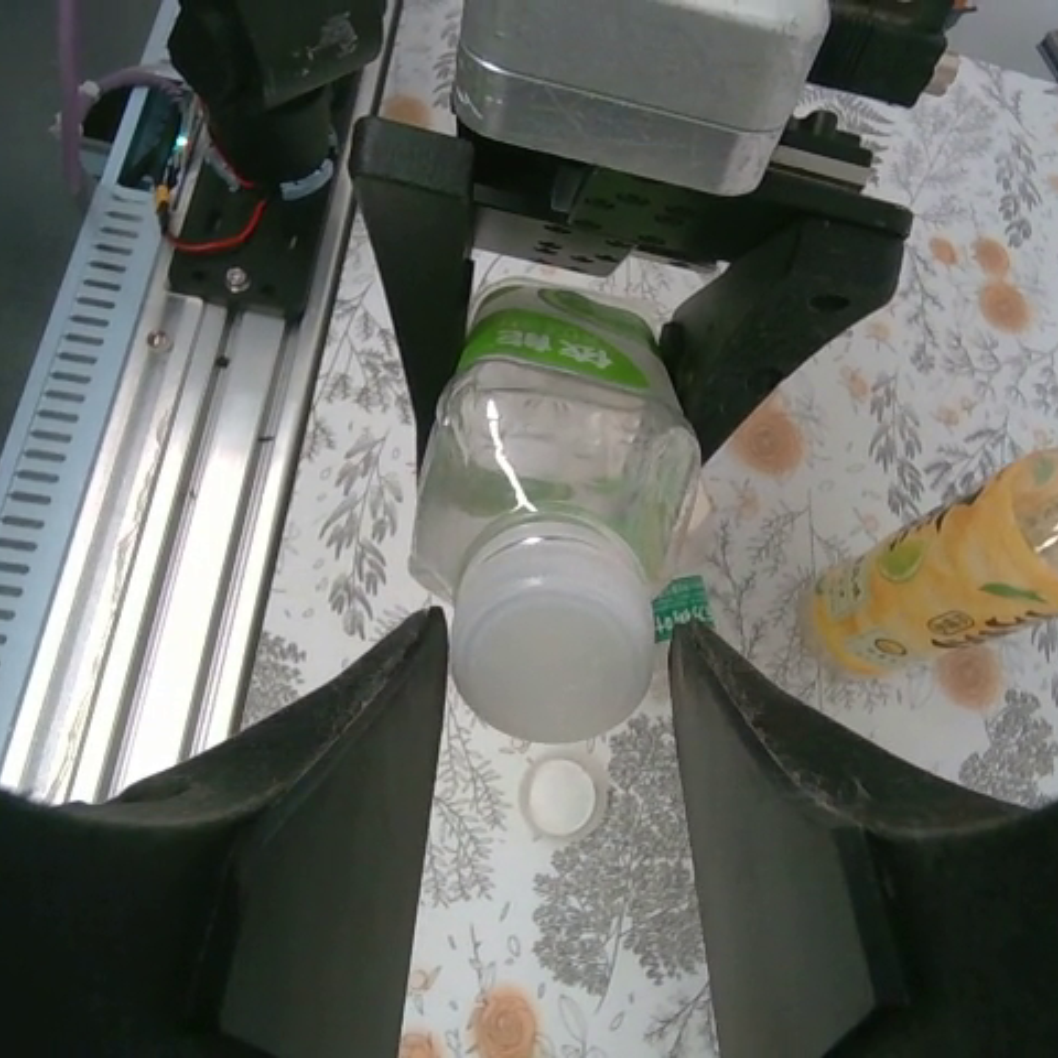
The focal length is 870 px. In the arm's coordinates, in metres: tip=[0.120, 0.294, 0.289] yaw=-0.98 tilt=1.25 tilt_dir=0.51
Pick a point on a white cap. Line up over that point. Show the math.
White cap: at (554, 622)
Spot straight below the gripper: (556, 637)
Offset right in the image ≈ -0.003 m
Offset up in the image ≈ -0.001 m
Image right, in the arm's axes = (cos(yaw), sin(yaw)) = (cos(-0.98), sin(-0.98)) = (0.557, -0.830)
Image up, in the arm's axes = (-sin(yaw), cos(yaw)) = (0.830, 0.557)
Move = offset right * image right + offset up * image up = -0.003 * (0.557, -0.830) + (-0.001) * (0.830, 0.557) = (-0.003, 0.002) m
Goal = tip + move = (0.120, 0.294) + (-0.003, 0.002) = (0.117, 0.296) m
Distance to move = sqrt((-0.003)^2 + 0.002^2) = 0.004 m
Lined up to begin with (within 0.02 m)? 0.004 < 0.02, so yes
